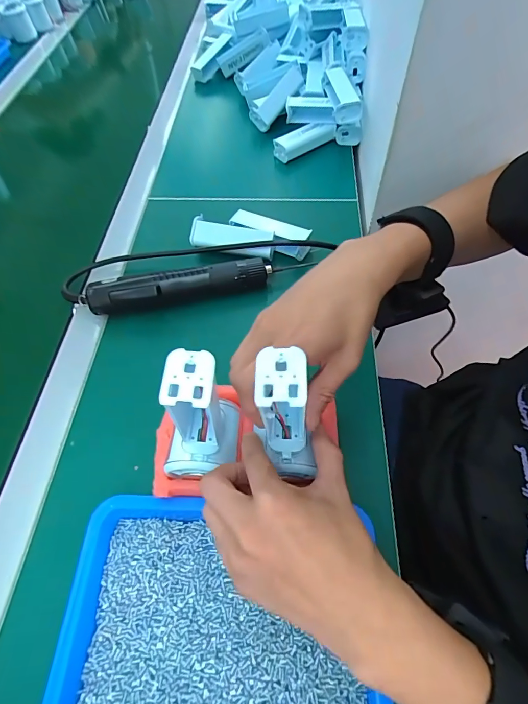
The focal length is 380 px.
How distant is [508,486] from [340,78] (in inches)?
23.47

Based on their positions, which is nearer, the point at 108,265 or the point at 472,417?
the point at 472,417

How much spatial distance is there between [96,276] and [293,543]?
0.40m

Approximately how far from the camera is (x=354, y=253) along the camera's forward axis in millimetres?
267

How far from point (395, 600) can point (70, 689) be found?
226 millimetres

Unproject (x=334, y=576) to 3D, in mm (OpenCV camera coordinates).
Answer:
(37, 119, 201)

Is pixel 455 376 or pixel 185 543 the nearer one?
pixel 185 543

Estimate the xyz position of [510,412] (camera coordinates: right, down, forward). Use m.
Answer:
(0.196, 0.048, 0.300)

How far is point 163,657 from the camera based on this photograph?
0.857ft

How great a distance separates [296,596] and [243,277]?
305mm

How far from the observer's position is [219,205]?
0.55m

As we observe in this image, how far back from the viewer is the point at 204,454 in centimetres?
27.3

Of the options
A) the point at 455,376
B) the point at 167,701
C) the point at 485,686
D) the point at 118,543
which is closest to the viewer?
the point at 485,686

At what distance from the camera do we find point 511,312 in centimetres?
66.6

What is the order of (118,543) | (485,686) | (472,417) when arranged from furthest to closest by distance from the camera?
(472,417) > (118,543) > (485,686)

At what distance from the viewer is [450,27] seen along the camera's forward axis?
34.0 centimetres

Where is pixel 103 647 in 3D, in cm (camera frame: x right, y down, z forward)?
(-11.2, 20.7, 26.5)

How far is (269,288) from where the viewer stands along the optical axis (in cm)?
45.0

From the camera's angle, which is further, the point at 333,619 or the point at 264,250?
the point at 264,250

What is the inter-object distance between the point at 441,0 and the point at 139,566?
1.689 ft

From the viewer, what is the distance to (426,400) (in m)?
0.46

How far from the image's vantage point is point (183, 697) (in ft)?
0.82

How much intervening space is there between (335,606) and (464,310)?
0.62 metres
